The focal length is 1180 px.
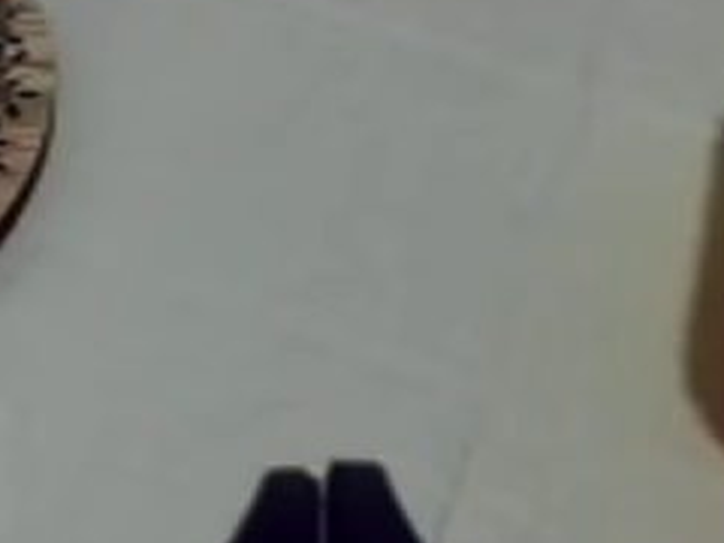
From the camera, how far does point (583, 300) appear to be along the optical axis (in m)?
0.38

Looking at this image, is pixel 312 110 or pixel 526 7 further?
pixel 526 7

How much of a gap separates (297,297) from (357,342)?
24 millimetres

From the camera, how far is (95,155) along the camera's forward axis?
0.38m

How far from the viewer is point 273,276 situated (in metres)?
0.36

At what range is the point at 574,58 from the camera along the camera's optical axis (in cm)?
47.2

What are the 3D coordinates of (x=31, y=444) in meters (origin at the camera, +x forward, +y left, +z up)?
(0.302, 0.088, -0.046)

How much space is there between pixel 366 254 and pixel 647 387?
9.8 cm

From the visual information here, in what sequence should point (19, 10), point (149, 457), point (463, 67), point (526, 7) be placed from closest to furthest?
point (149, 457) < point (19, 10) < point (463, 67) < point (526, 7)

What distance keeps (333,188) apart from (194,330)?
79 mm

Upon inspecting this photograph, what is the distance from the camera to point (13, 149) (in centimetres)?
36.2

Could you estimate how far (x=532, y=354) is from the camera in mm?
358

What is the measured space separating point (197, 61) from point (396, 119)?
0.251 feet

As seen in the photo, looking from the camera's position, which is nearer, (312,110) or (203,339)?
(203,339)

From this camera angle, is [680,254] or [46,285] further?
[680,254]

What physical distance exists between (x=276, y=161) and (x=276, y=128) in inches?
0.70

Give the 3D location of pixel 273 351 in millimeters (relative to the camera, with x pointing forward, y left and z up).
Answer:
(340, 26, -23)

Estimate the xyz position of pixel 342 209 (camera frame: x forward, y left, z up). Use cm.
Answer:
(38.6, 0.6, 2.0)

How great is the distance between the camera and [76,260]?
1.145ft

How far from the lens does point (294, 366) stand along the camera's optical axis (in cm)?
33.7

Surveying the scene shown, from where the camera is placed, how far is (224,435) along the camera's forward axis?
31.6 centimetres

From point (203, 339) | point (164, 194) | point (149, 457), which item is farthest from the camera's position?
point (164, 194)
